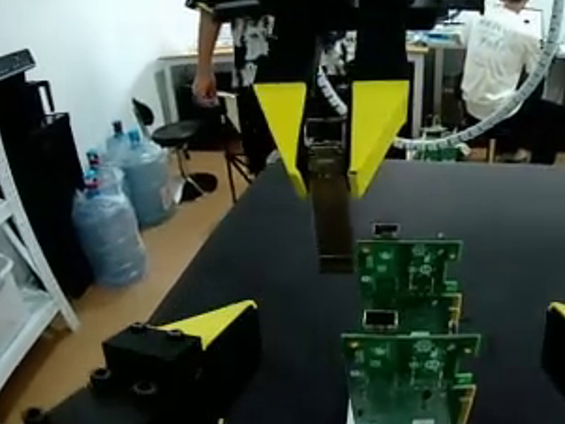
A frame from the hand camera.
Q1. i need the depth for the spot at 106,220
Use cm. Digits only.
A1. 151.1

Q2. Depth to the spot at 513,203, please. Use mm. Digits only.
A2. 500

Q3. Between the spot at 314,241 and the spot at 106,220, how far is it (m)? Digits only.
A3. 1.272

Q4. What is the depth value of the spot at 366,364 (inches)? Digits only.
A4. 7.2

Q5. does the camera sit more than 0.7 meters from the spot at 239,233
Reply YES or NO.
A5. NO

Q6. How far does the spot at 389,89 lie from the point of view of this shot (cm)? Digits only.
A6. 13.1

